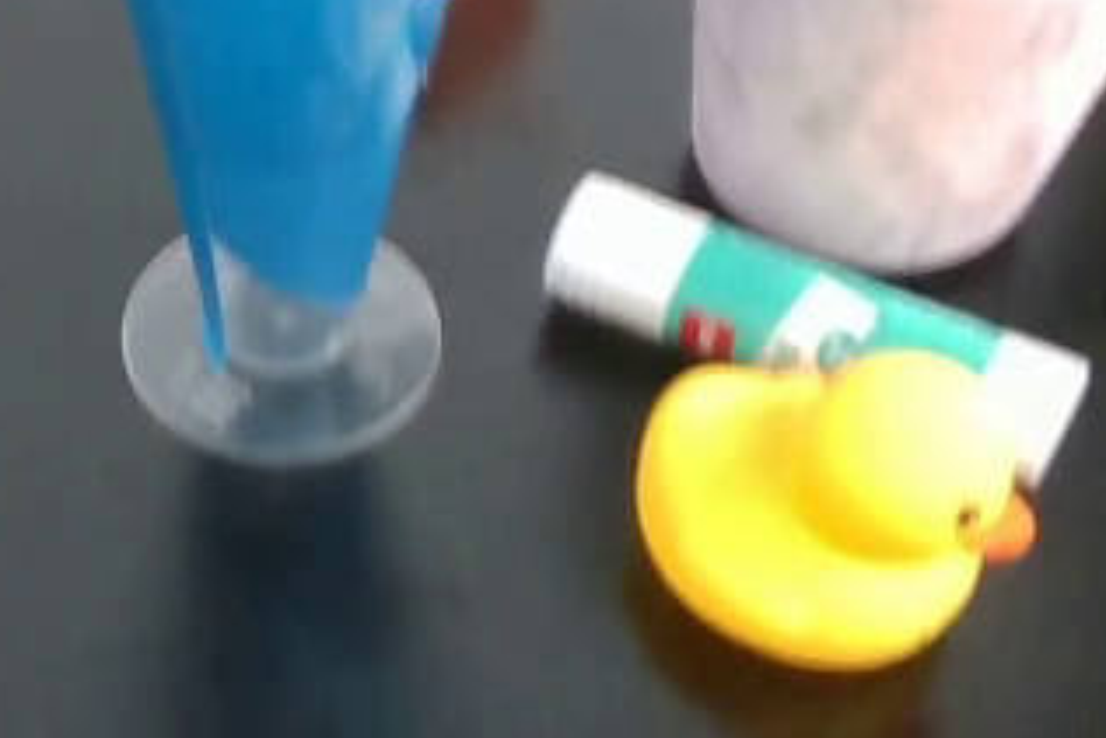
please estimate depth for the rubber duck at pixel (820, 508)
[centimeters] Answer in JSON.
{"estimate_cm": 28.8}

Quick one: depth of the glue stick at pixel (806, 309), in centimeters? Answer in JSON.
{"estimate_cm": 32.4}

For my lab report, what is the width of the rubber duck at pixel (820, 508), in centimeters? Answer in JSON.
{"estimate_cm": 5.2}

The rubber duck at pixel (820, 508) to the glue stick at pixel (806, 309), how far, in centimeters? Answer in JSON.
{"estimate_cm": 4.8}

